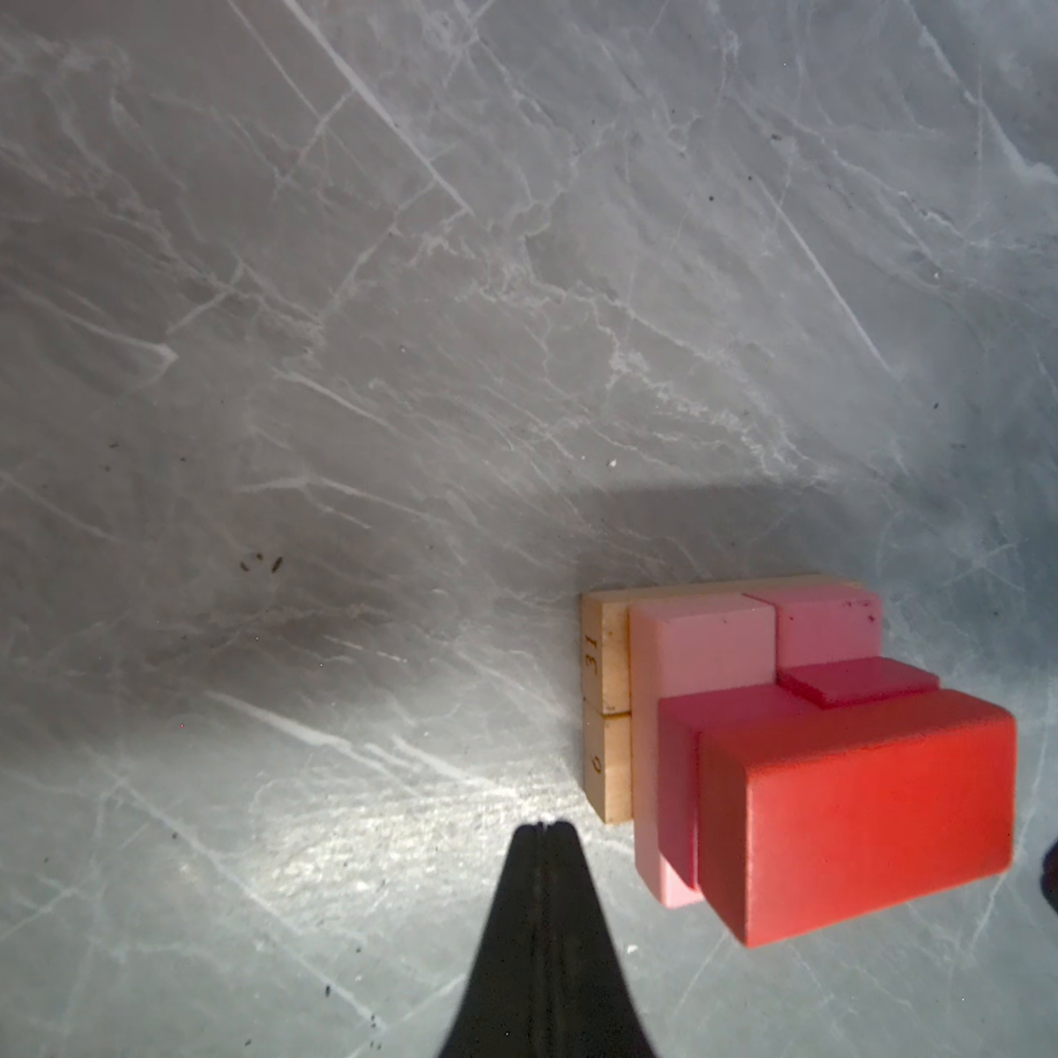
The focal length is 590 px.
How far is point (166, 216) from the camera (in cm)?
11.9
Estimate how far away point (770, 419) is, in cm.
16.2
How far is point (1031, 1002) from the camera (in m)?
0.209
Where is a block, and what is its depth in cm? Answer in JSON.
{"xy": [858, 806], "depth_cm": 10.3}
